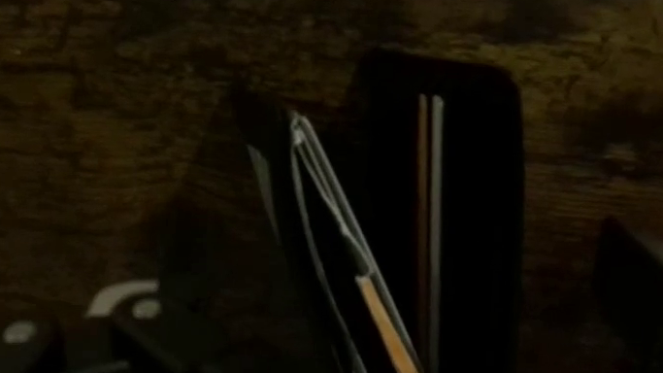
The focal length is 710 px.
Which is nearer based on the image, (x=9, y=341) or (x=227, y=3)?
(x=9, y=341)

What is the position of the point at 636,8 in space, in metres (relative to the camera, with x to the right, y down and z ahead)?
(0.104, -0.061, 0.254)

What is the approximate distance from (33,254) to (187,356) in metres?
0.181

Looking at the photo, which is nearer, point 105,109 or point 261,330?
point 105,109

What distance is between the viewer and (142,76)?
0.799ft

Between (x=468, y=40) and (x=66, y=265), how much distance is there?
166 millimetres

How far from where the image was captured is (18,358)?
0.320 ft

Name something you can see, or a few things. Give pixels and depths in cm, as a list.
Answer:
- wallet (483, 219): 25.8 cm

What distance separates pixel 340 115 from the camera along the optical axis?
0.253 meters

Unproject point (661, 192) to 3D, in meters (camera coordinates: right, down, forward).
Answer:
(0.120, 0.002, 0.271)

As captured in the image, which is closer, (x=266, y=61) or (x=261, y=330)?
(x=266, y=61)

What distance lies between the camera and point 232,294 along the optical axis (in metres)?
0.266

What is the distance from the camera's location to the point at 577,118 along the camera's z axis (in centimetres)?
26.2

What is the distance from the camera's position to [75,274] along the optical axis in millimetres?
258

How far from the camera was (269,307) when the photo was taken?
268 millimetres

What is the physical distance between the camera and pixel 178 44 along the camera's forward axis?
0.242 metres

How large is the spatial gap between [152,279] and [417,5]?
0.137m

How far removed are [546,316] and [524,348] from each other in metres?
0.015
